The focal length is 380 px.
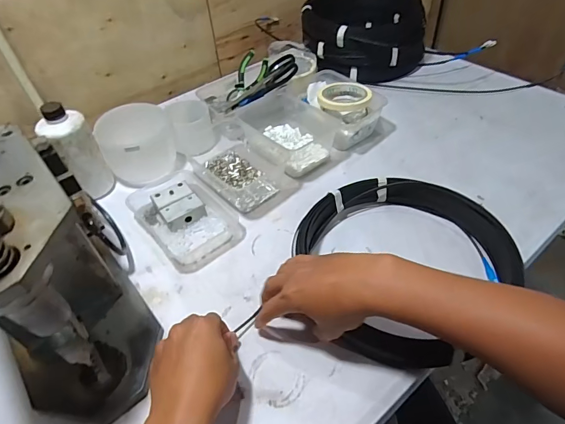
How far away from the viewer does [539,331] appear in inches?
11.45

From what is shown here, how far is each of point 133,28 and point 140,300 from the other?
2.139 ft

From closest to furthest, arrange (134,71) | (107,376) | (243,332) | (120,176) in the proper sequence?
(107,376), (243,332), (120,176), (134,71)

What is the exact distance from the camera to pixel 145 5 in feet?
2.76

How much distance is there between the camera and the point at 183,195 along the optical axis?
60.6 cm

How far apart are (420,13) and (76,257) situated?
0.85 metres

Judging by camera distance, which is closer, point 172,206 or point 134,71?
point 172,206

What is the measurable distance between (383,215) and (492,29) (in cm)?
116.3

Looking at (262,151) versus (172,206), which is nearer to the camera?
(172,206)

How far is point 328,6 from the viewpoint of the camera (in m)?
1.01

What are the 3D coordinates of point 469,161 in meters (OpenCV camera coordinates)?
(0.324, -0.088, 0.655)

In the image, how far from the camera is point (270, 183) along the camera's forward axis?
25.67 inches

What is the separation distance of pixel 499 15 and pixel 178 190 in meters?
1.31

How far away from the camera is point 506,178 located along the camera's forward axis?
0.62 meters

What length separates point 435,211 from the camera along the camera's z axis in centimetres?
56.2

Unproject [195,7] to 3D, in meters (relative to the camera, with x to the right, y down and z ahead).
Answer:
(-0.211, -0.493, 0.913)

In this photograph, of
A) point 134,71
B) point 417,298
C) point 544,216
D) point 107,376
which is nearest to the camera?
point 417,298

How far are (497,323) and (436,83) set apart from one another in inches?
26.40

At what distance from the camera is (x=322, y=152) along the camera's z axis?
673mm

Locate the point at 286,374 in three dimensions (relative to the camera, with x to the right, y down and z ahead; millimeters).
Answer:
(4, 186, 431)

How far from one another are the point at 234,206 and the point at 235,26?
0.63 meters

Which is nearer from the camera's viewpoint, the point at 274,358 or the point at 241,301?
the point at 274,358

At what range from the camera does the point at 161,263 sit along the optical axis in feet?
1.82
